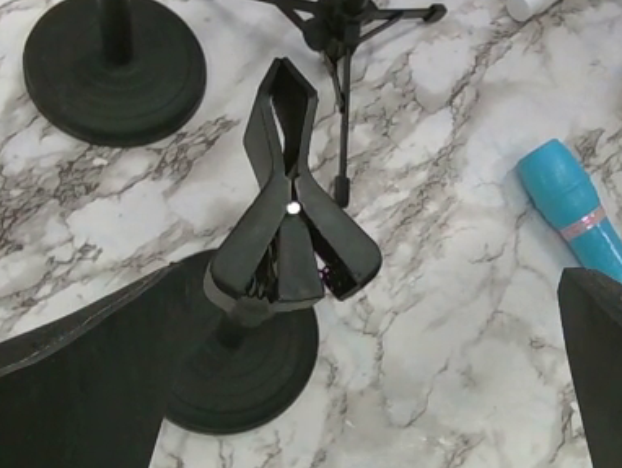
Facing the same way as the lens, would the blue microphone be off to your left or right?
Answer:
Right
Camera's-eye view: which sideways move, left or right, would carry the gripper clear of the blue microphone?
Answer:
Left
